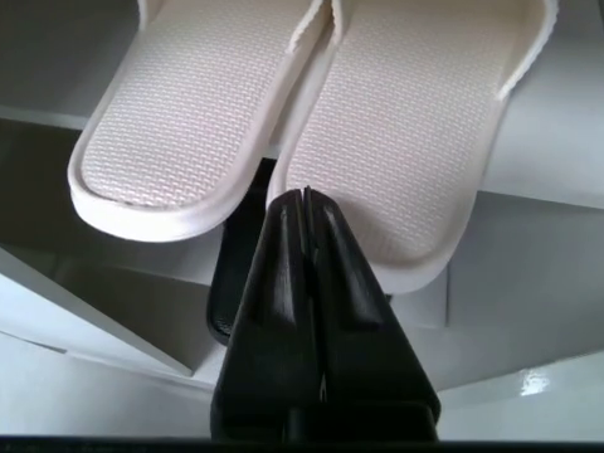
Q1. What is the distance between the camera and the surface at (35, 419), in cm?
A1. 65.6

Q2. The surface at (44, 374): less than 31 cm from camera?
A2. No.

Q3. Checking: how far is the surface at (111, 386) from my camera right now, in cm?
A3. 67.6

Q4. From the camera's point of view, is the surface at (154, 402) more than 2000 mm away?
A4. No.

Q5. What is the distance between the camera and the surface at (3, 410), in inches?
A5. 26.0

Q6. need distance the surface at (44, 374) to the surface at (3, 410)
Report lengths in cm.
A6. 8.3

